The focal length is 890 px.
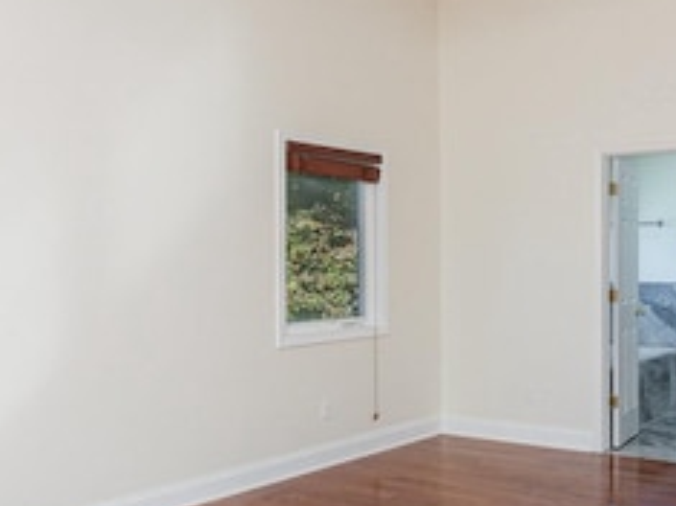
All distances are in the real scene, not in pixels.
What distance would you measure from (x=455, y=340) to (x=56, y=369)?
119 inches

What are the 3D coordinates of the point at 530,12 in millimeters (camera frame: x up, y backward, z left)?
(1669, -6132, -1359)

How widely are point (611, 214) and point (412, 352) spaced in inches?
67.0

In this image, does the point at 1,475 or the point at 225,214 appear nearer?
the point at 1,475

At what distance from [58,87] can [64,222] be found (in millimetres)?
626

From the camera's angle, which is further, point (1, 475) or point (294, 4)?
point (294, 4)

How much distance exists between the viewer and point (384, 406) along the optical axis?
6095 millimetres

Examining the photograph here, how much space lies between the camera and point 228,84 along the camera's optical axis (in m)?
5.17

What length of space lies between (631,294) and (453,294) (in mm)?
1299

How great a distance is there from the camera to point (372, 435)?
5972mm

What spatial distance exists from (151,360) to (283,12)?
2.19 m

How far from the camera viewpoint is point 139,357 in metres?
4.72

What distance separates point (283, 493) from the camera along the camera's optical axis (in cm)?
508

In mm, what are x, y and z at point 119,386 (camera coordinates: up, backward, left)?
(-668, -4636, 1046)

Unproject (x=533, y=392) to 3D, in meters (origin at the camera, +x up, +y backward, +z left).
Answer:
(-0.98, -6.12, -1.39)

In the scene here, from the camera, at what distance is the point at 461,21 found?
257 inches

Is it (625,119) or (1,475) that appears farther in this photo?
(625,119)

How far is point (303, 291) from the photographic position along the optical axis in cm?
565

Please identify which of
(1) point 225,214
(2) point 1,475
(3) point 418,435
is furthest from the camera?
(3) point 418,435

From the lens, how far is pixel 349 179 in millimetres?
5927

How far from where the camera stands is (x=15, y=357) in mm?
4261

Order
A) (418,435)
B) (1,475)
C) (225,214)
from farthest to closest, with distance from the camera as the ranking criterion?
(418,435), (225,214), (1,475)

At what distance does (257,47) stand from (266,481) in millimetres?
2504
